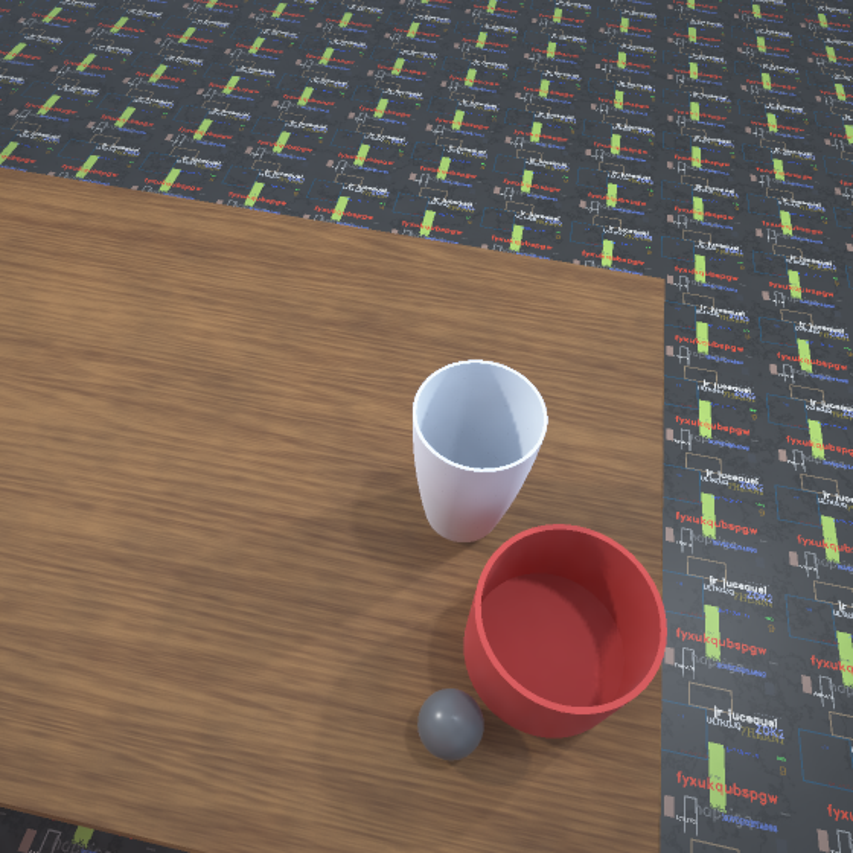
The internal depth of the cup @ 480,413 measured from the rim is 11.8 cm.
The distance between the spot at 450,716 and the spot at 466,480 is 13.6 cm.
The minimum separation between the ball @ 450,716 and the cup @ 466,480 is 10.2 cm.
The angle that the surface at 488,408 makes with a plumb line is 4 deg.
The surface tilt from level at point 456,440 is 83 deg.
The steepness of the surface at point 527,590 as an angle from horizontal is 0 deg.
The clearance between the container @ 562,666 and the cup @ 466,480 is 2.3 cm.
